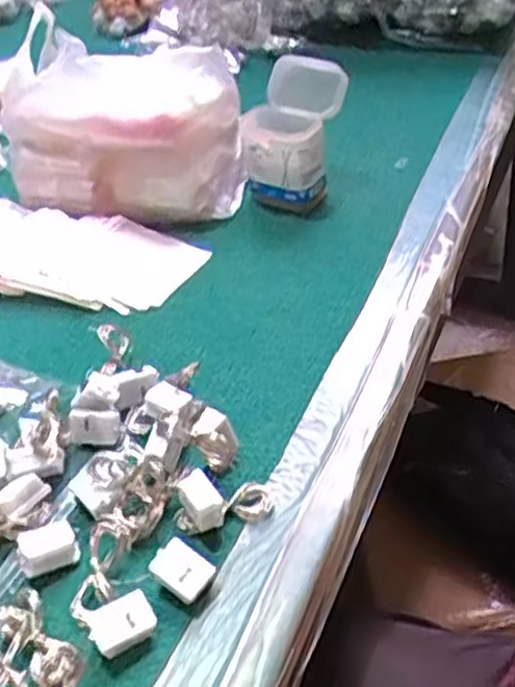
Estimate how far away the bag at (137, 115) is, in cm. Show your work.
Edge pixels: (0, 120), (240, 120)
Real span: about 19.4 cm
Span in pixels = 240 - 0 = 240 px
Focal length: about 750 px
Distance from the camera = focal length * real span / span in pixels = 750 * 19.4 / 240 = 60.6 cm
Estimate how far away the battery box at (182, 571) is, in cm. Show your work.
Edge pixels: (157, 550), (205, 590)
Real span: about 3.0 cm
Span in pixels = sqrt((205 - 157)^2 + (590 - 550)^2) = 62 px
Distance from the camera = focal length * real span / span in pixels = 750 * 3.0 / 62 = 36.3 cm
